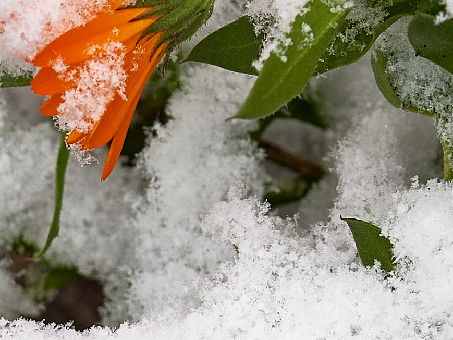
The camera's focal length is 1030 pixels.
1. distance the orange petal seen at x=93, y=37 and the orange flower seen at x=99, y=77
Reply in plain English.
That's roughly 9 mm.
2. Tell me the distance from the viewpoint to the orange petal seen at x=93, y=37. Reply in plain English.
Estimated at 216 mm.
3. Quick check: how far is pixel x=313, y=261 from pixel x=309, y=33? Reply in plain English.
My estimate is 61 mm.
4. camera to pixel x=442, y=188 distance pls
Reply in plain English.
237 mm.
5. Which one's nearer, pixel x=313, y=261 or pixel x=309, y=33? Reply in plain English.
That would be pixel x=309, y=33.
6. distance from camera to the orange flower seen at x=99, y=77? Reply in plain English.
I'd say 216 mm.
